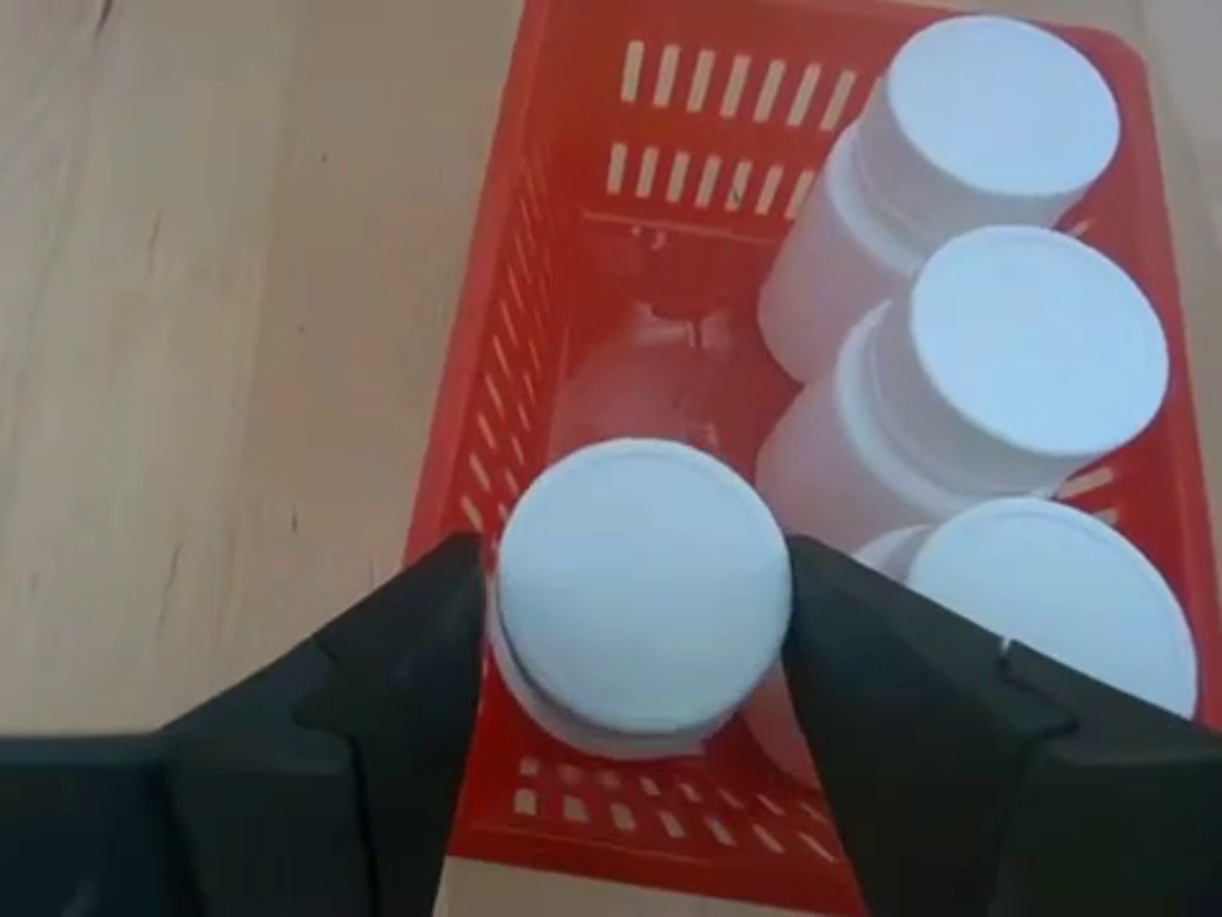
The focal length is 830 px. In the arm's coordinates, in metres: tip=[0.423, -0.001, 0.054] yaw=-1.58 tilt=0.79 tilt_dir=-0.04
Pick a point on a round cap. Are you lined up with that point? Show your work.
Round cap: pixel (642, 548)
Spot straight below the gripper: (628, 597)
Gap right in the picture ≈ 0.000 m
Gap up in the picture ≈ 0.002 m
Picture right, in the arm's axes = (cos(yaw), sin(yaw)) = (cos(-1.58), sin(-1.58)) = (-0.009, -1.000)
Picture up, in the arm's axes = (-sin(yaw), cos(yaw)) = (1.000, -0.009)
Move = gap right × picture right + gap up × picture up = 0.000 × (-0.009, -1.000) + 0.002 × (1.000, -0.009) = (0.002, 0.000) m
New position = tip + move = (0.423, -0.001) + (0.002, 0.000) = (0.425, -0.001) m
Distance to move = √(0.002² + 0.000²) = 0.002 m
Lined up (within 0.02 m)? 0.002 < 0.02, so yes
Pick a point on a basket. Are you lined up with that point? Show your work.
Basket: pixel (683, 100)
Spot straight below the gripper: (628, 597)
Gap right in the picture ≈ 0.018 m
Gap up in the picture ≈ 0.109 m
Picture right, in the arm's axes = (cos(yaw), sin(yaw)) = (cos(-1.58), sin(-1.58)) = (-0.009, -1.000)
Picture up, in the arm's axes = (-sin(yaw), cos(yaw)) = (1.000, -0.009)
Move = gap right × picture right + gap up × picture up = 0.018 × (-0.009, -1.000) + 0.109 × (1.000, -0.009) = (0.109, -0.019) m
New position = tip + move = (0.423, -0.001) + (0.109, -0.019) = (0.532, -0.020) m
Distance to move = √(0.109² + (-0.019)²) = 0.111 m
Lined up (within 0.02 m)? 0.111 ≥ 0.02, so no
